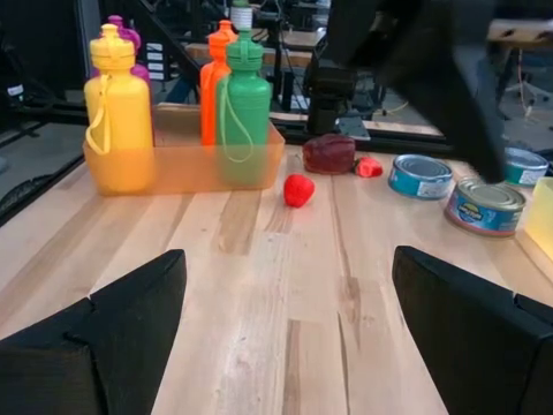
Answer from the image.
Tell which is farther away: pixel [372, 318] or pixel [16, 232].
Answer:
Pixel [16, 232]
Distance of pixel [7, 104] from the lens?
Answer:
67.4 centimeters
How long would a straight line from pixel [31, 159] to pixel [372, 318] be?
Answer:
280.7 centimeters
